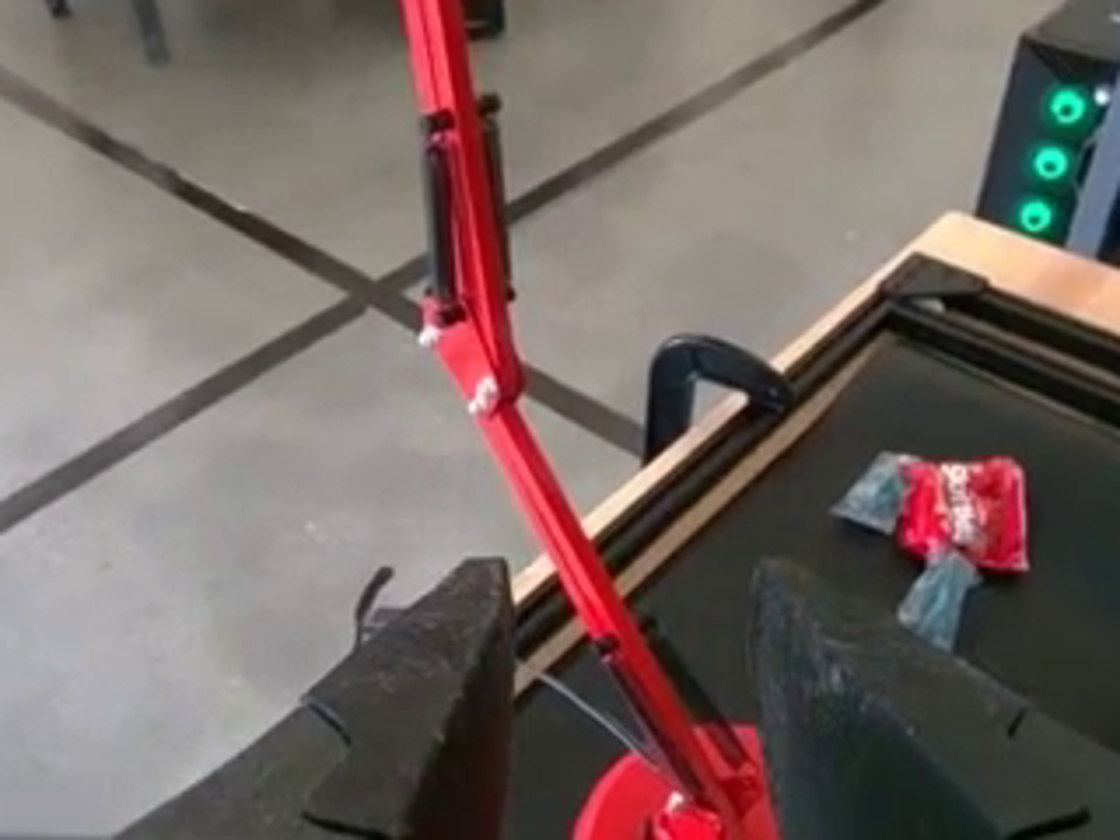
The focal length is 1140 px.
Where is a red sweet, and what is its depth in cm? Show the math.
Location: (964, 516)
Endpoints: (901, 516), (1023, 516)
Apparent size = 1023 - 901 = 122 px
Real size ≈ 7.0 cm
Depth = focal length * real size / apparent size = 1140 * 7.0 / 122 = 65.4 cm
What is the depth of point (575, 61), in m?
3.32
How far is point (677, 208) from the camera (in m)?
2.67
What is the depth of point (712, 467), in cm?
70.9
